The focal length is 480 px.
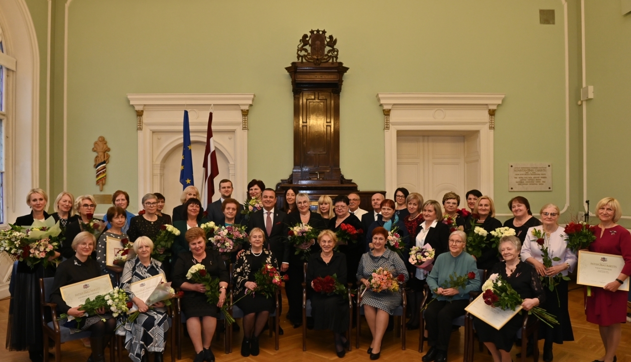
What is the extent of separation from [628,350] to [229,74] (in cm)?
703

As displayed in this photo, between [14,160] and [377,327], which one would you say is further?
[14,160]

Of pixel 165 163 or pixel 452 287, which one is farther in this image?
pixel 165 163

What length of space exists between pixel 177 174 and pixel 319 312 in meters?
5.20

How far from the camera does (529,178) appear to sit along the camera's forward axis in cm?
872

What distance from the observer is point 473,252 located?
191 inches

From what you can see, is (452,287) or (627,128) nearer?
(452,287)

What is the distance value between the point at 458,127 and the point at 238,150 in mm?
4016

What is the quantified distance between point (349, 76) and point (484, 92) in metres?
2.46

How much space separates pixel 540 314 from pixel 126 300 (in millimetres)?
3626

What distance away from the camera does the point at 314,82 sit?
8289 mm

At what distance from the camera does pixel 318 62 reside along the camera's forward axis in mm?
8180

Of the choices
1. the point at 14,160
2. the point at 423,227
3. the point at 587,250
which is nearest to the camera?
the point at 587,250

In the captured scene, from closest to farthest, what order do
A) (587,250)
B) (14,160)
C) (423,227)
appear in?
(587,250)
(423,227)
(14,160)

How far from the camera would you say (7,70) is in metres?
7.61

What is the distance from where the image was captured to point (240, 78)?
858 cm

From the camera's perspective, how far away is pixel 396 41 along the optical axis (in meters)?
8.66

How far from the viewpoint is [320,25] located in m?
8.62

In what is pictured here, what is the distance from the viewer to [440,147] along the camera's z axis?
369 inches

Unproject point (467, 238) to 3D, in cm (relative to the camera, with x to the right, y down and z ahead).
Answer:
(157, 59, 494)

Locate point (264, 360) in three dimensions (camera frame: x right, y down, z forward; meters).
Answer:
(-0.48, 1.71, 4.54)

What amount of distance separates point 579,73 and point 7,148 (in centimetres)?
983

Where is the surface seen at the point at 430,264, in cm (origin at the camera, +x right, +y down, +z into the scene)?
(118, 86, 491)
